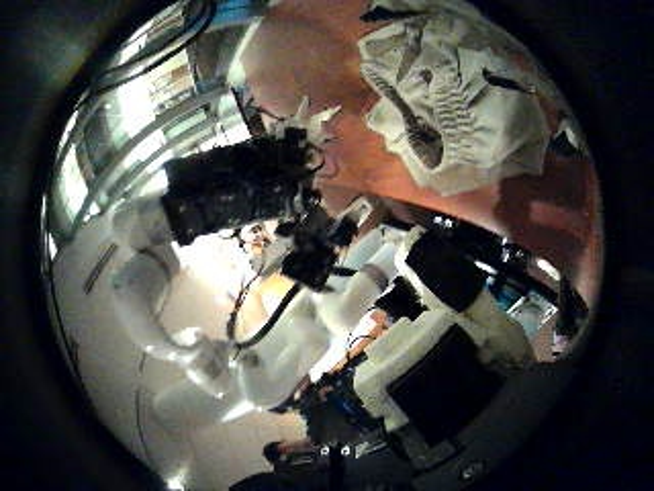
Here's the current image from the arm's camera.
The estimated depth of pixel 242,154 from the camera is 0.115 meters.
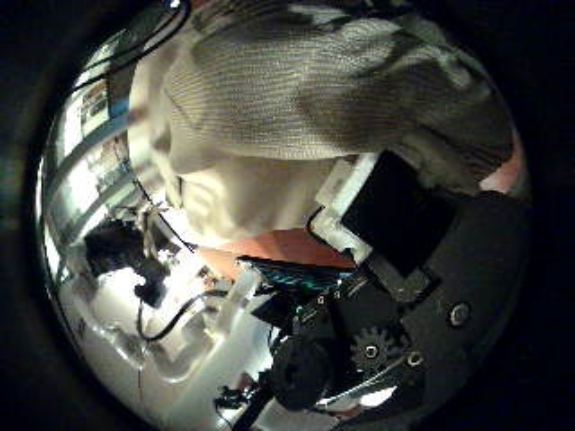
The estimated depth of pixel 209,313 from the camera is 0.427 meters.
